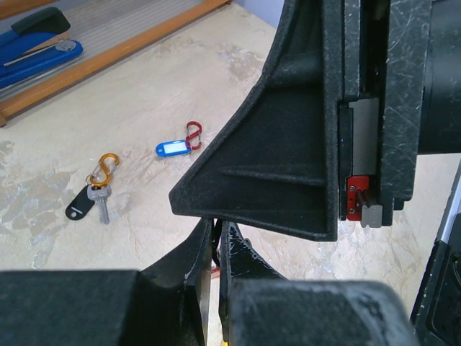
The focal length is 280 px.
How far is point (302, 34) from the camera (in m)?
0.09
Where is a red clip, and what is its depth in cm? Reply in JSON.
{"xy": [194, 135], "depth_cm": 40.1}
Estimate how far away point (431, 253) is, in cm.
39.1
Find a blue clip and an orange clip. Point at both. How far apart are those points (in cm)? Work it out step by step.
Blue clip: pixel (173, 148), depth ≈ 38.5 cm
Orange clip: pixel (108, 171), depth ≈ 34.7 cm
Gap across the image ≈ 8.1 cm
Depth gap = 38.5 − 34.7 = 3.8 cm
Straight-line distance = √(gap across the image² + depth gap²) = √(8.1² + 3.8²) = 8.9 cm
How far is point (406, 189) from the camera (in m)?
0.09
